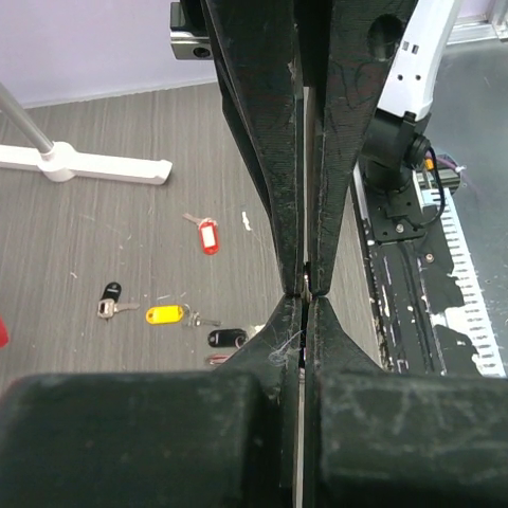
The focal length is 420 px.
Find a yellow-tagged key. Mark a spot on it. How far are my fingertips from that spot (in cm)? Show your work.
Where the fingertips would meet: pixel (301, 303), depth ≈ 14.9 cm
Yellow-tagged key: pixel (166, 314), depth ≈ 52.8 cm
Forward = object depth − fingertip depth = 52.8 − 14.9 = 37.9 cm
Right of the fingertips ≈ -17.7 cm
Down from the fingertips ≈ 5.8 cm
Total distance = √(forward² + right² + down²) = √(37.9² + (-17.7)² + 5.8²) = 42.2 cm
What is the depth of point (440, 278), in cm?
52.6
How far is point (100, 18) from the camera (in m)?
0.65
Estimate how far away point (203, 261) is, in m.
0.56
